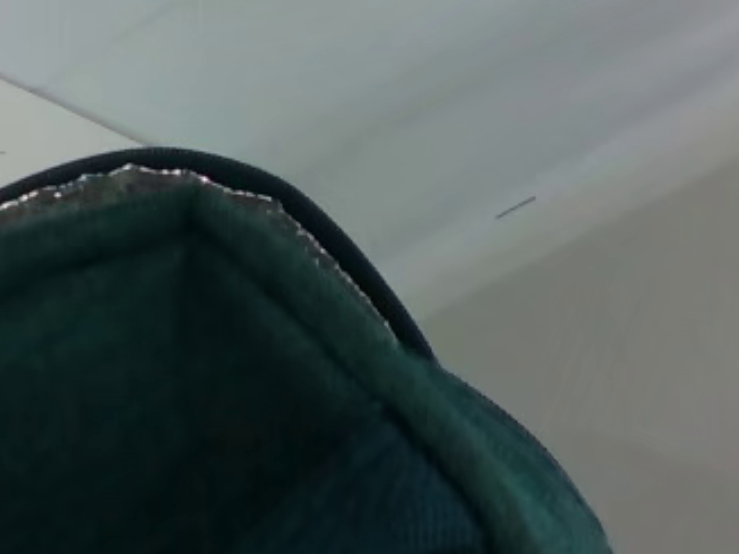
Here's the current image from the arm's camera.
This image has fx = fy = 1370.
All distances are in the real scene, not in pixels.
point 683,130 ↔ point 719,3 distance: 0.34 m
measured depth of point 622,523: 1.65 m
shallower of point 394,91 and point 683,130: point 394,91
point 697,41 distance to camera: 1.08 m
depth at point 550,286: 1.66 m
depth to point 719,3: 1.01 m
